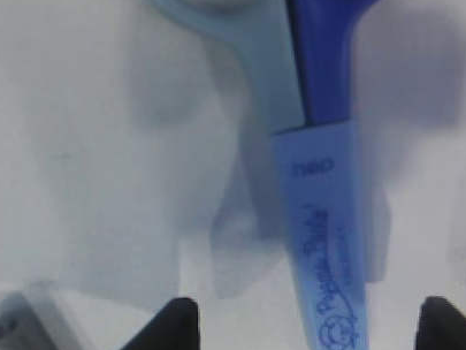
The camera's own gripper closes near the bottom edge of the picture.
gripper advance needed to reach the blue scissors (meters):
0.011
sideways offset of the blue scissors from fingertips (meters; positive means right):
-0.004
